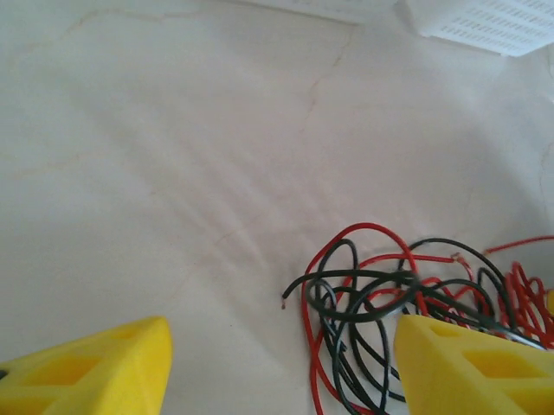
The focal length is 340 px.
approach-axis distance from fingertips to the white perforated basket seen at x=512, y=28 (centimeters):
33
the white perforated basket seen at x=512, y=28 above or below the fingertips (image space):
above
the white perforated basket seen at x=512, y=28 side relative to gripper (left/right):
right
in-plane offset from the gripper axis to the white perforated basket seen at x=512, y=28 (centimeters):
right by 24 and up by 9
